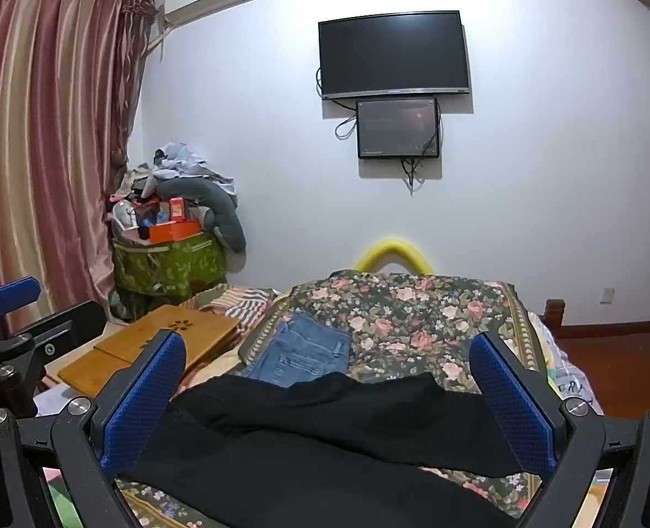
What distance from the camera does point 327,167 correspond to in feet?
5.65

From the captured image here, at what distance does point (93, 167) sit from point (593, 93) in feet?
9.26

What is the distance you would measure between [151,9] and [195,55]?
2.025 ft

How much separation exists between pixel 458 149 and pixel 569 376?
4.068ft

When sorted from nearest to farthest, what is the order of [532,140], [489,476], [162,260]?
[489,476]
[532,140]
[162,260]

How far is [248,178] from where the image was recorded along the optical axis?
6.173 feet

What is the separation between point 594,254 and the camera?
1385mm

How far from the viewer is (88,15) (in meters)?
1.29

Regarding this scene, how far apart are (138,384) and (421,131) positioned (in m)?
1.60

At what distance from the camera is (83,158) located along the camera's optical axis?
5.068ft

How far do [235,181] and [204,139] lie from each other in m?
0.36

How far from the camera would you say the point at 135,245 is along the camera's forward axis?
5.504ft

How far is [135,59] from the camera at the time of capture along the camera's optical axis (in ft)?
5.66

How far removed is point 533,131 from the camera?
4.373ft

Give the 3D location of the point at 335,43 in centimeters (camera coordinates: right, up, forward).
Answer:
(5.1, 110.9, 144.6)

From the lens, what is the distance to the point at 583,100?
1.19 meters

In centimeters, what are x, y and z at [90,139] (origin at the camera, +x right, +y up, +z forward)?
(-141.7, 71.7, 157.6)

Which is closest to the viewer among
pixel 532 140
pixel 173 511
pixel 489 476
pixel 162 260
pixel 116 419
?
pixel 116 419

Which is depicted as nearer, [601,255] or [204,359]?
[204,359]

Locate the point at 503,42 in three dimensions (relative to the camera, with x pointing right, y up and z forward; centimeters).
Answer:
(88.8, 108.4, 123.9)

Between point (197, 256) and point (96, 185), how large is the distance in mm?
803

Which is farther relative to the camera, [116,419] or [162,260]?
[162,260]
